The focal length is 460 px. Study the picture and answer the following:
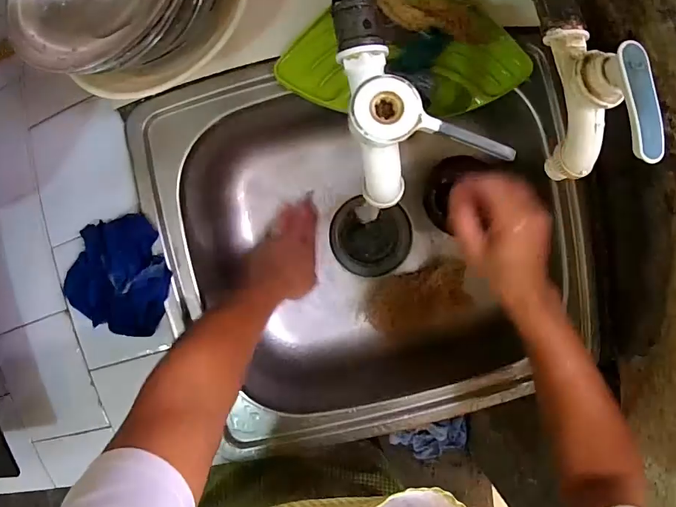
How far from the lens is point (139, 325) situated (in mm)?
451

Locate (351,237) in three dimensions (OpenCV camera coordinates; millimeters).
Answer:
(19, -22, 630)

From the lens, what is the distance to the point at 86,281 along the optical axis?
1.455 ft

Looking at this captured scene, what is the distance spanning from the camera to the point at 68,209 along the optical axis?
46.5cm

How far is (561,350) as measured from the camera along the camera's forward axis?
0.341 meters

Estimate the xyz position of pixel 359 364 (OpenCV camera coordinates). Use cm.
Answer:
(2.8, 14.6, 58.8)

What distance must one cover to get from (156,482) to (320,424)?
0.279 metres

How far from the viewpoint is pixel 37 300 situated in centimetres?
46.6

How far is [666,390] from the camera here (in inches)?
14.37

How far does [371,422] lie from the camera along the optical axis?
480 millimetres

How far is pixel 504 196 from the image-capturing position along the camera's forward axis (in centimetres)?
34.0

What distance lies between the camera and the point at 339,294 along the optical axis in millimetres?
619

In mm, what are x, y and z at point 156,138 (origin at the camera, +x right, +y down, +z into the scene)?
(-195, -129, 455)
